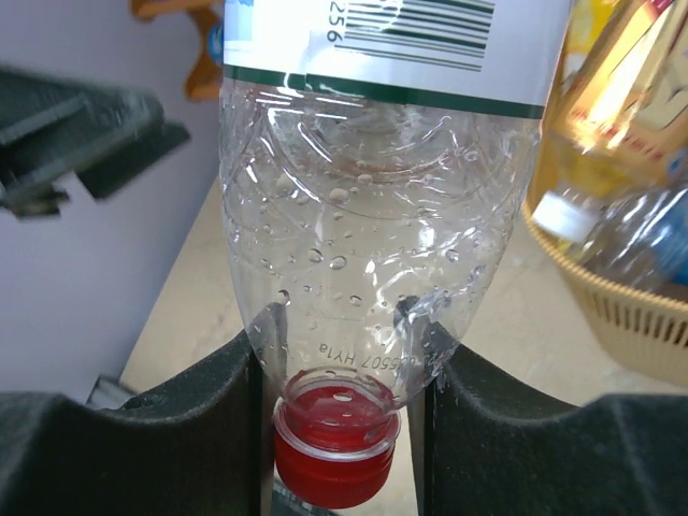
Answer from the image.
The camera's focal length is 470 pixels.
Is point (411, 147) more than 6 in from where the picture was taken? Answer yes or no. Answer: No.
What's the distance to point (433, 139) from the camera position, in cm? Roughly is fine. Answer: Around 7 cm.
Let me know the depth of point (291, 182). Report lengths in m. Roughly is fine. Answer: Around 0.07 m.
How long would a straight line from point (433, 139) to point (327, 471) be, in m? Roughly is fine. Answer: Around 0.07 m.
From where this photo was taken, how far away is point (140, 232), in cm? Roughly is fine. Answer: Around 86 cm.
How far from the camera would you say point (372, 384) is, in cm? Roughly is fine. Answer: Around 8 cm.
